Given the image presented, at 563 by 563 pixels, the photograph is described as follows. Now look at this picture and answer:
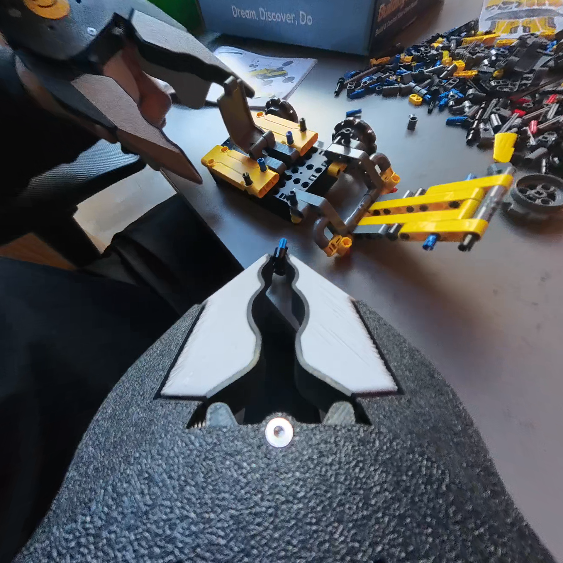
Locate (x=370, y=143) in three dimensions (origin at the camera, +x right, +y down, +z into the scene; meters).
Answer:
(0.069, -0.107, 0.183)

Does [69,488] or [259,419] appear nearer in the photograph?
[69,488]

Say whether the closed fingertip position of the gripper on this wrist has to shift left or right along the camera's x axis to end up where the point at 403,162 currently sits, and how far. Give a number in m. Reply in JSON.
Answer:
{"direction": "right", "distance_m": 0.107}

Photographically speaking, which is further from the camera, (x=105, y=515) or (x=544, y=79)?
(x=544, y=79)

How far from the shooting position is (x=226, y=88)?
0.510ft

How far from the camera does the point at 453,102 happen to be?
22.6 centimetres

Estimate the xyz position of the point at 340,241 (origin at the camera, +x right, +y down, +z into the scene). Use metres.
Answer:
(0.039, -0.027, 0.156)

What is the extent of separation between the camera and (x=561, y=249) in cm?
14.8

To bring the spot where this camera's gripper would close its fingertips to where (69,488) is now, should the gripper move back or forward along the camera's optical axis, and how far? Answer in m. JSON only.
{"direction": "back", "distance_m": 0.106}

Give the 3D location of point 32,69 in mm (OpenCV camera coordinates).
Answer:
(-167, -143, 159)

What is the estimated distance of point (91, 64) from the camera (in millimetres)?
174

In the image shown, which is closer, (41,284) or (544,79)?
(41,284)

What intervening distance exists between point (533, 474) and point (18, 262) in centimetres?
33.8

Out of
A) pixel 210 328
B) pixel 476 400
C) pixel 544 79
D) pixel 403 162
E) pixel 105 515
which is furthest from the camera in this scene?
pixel 544 79

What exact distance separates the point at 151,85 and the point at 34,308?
212mm

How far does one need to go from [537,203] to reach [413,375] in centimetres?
16.6

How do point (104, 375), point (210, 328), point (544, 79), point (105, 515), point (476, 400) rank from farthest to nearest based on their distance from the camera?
1. point (544, 79)
2. point (104, 375)
3. point (476, 400)
4. point (210, 328)
5. point (105, 515)

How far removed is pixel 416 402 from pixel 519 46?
38.9cm

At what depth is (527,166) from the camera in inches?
7.15

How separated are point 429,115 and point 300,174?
16.3 centimetres

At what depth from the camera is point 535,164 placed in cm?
18.1

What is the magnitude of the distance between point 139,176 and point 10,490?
1.692 m

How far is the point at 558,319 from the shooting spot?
0.130m

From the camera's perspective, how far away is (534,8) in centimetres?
30.0

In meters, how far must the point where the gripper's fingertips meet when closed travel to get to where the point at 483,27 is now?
0.424

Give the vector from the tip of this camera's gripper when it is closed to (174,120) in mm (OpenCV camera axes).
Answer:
(-140, -196, 155)

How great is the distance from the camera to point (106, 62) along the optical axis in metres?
0.186
